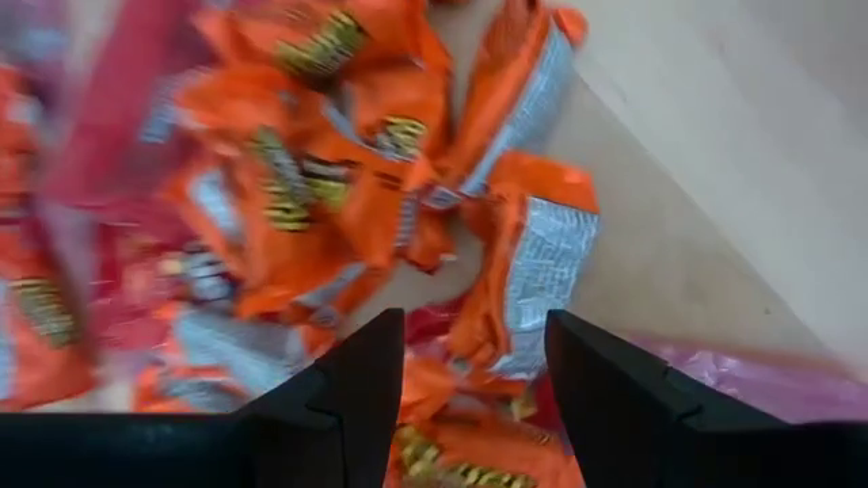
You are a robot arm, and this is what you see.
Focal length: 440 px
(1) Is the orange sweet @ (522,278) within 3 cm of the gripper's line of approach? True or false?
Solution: True
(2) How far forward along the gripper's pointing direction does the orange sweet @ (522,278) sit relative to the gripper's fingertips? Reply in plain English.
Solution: 2.1 cm.
